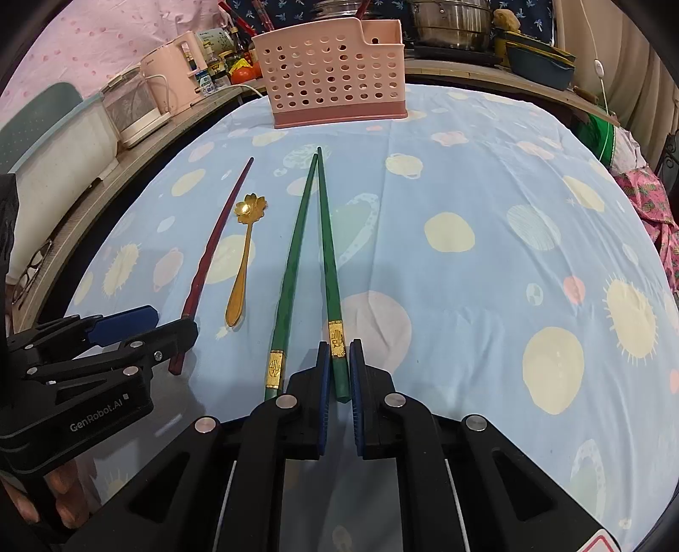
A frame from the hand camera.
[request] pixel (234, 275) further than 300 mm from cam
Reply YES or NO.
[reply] NO
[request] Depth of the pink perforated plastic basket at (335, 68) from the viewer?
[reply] Depth: 23.7 cm.
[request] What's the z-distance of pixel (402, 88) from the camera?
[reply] About 25.8 cm from the camera.
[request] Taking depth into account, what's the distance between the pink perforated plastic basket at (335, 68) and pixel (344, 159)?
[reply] Close to 14.3 cm.
